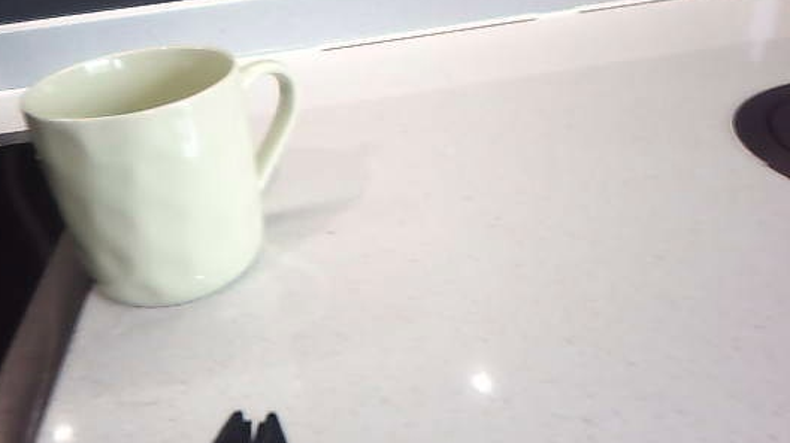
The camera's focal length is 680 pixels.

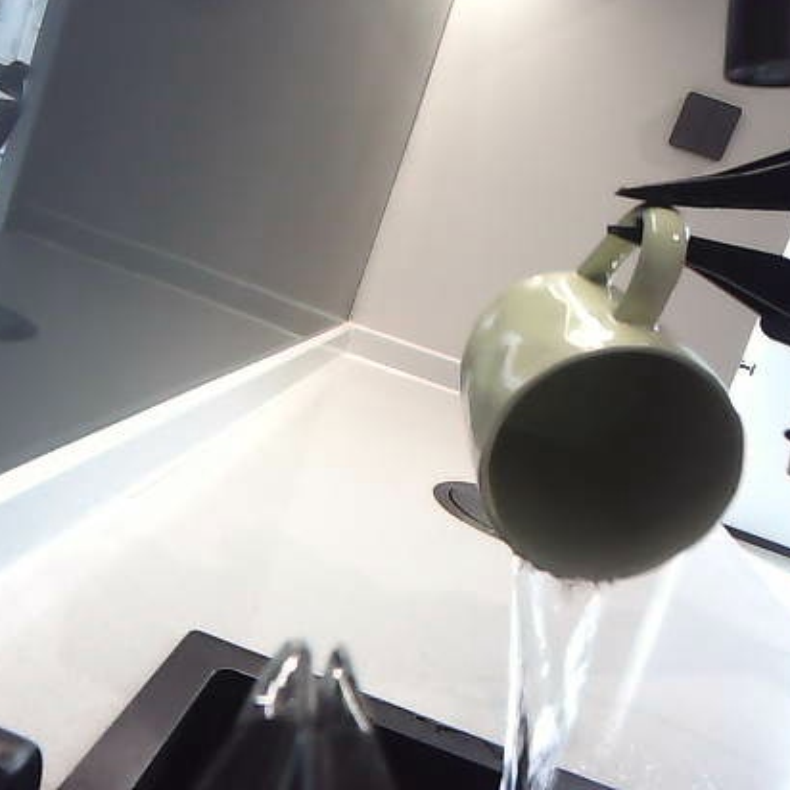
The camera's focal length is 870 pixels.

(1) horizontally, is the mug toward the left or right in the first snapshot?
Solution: left
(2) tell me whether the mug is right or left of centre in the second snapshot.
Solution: right
